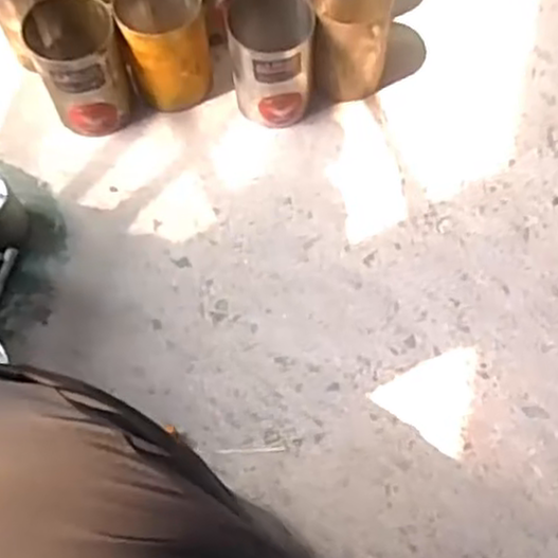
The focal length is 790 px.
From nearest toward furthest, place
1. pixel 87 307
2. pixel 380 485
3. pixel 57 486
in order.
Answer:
pixel 57 486
pixel 380 485
pixel 87 307

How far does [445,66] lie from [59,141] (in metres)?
0.462

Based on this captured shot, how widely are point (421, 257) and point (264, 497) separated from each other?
1.017ft

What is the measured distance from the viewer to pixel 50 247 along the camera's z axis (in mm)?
873

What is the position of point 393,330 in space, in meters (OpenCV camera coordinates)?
(0.122, 0.055, 0.832)

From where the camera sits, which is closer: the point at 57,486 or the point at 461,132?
the point at 57,486

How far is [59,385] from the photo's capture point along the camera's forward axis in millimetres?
367

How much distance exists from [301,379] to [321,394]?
26mm

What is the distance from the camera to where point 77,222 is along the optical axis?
0.884m

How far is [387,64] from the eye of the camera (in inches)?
37.39

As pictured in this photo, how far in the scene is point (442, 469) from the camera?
0.770 meters

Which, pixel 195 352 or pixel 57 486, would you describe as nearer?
pixel 57 486

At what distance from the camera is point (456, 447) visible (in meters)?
0.777

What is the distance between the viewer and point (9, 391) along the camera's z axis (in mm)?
332

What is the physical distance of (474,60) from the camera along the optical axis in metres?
0.968

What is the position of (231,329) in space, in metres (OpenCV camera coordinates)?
(-0.050, 0.054, 0.832)

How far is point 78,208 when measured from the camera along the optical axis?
88.9cm

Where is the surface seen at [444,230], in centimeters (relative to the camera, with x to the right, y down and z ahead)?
(18.5, -5.4, 87.7)

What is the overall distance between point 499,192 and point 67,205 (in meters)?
0.484

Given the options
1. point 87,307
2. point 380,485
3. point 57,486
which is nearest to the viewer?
point 57,486

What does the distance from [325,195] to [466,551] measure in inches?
16.08

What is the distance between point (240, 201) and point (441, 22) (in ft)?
1.147

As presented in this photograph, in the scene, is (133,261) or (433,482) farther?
(133,261)
